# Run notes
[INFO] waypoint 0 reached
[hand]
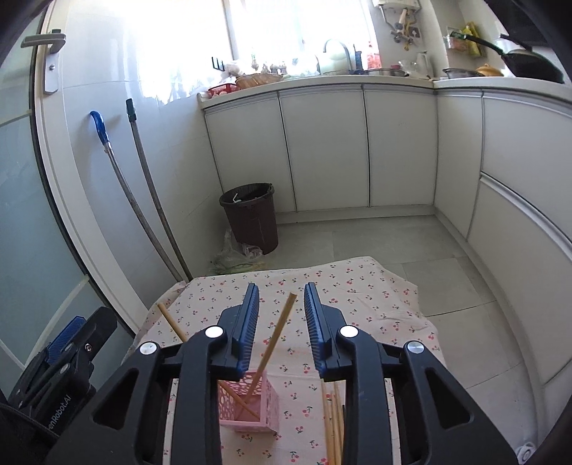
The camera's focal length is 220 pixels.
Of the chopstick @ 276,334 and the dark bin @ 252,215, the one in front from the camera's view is the chopstick.
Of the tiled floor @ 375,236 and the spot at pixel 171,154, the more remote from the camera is the tiled floor @ 375,236.
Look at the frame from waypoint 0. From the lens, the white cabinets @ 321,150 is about 39.6 inches away.
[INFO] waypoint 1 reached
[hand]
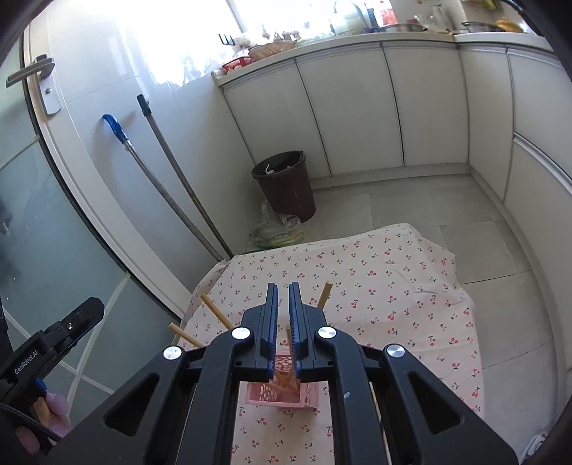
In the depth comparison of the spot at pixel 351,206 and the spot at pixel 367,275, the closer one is the spot at pixel 367,275.
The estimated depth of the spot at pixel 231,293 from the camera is 20.1 inches.
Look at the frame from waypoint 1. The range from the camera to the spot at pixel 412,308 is 12.6 inches.
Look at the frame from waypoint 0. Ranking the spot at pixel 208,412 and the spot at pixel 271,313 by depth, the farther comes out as the spot at pixel 271,313.
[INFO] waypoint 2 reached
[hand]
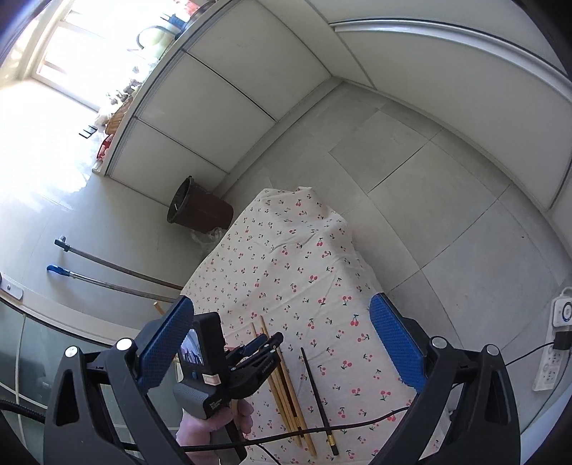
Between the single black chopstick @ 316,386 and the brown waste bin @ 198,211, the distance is 36.9 inches.
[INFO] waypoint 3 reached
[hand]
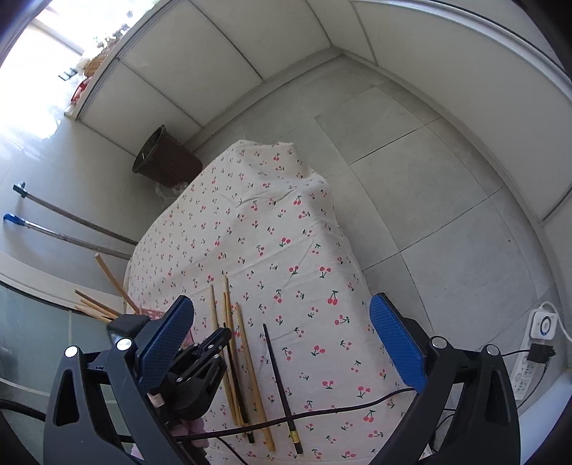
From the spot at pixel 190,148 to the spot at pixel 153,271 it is 35.2 inches.
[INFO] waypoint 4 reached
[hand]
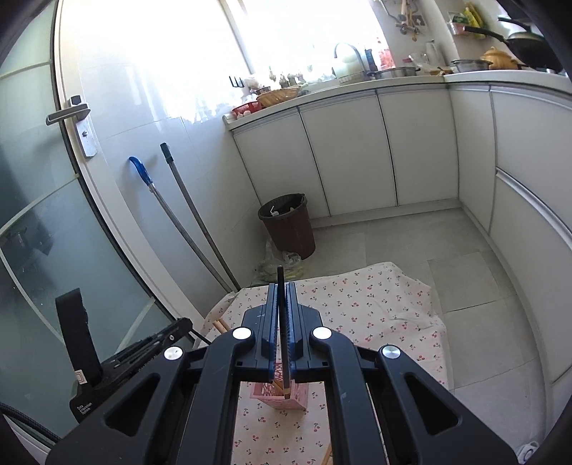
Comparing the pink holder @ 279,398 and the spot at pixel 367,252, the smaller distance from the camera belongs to the pink holder @ 279,398.
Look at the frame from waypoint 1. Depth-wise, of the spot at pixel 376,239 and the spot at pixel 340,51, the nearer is the spot at pixel 376,239.
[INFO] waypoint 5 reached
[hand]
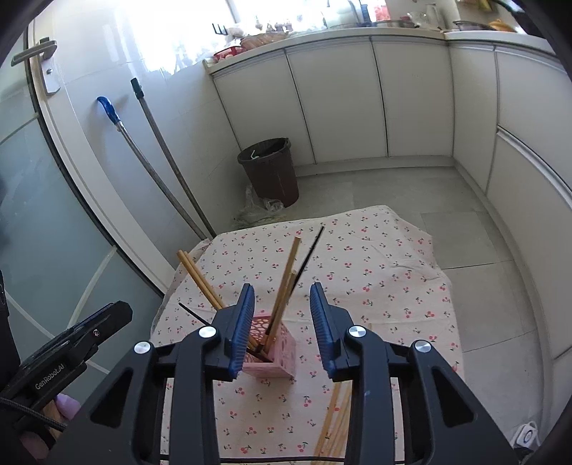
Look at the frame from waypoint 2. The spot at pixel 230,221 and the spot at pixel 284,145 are 19.6 inches apart.
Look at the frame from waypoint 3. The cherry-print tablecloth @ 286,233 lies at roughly 12.4 inches from the camera.
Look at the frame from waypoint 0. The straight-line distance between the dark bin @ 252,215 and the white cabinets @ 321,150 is 18.2 inches.
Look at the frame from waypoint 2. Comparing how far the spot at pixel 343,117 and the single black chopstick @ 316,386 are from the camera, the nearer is the single black chopstick @ 316,386.
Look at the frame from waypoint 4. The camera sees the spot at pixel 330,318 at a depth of 19.5 inches.
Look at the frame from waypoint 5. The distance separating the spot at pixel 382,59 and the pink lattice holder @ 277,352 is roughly 44.3 inches.
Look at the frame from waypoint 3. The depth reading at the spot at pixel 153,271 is 18.3 inches.
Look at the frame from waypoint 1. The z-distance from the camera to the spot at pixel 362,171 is 42.3 inches.
